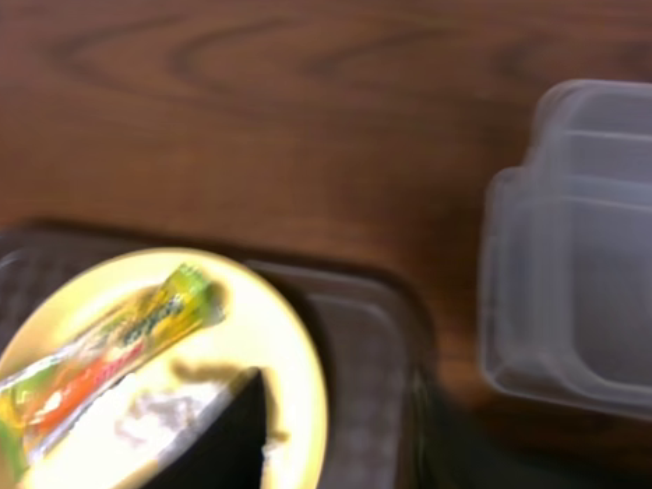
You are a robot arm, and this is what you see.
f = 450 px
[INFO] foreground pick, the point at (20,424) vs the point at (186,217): point at (20,424)
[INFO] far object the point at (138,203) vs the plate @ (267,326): point at (138,203)
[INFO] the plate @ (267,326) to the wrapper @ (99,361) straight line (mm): 98
